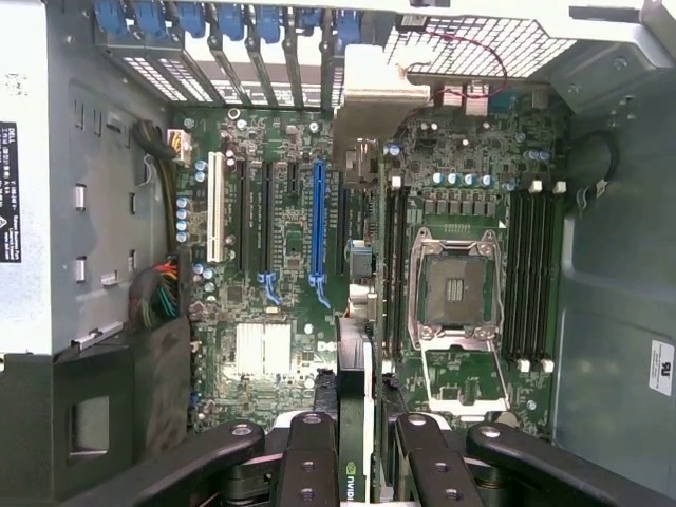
Q1. how far behind pixel (316,482), depth-wise, is the empty CPU socket at (454,290)?
A1. The empty CPU socket at (454,290) is farther by 27.1 cm.

Q2. how far is the empty CPU socket at (454,290) from the gpu at (356,423) in real life
A2. Around 24.0 cm.

Q3. Tell me the distance between the camera and the gpu at (356,423).
A3. It's about 12.8 cm away.

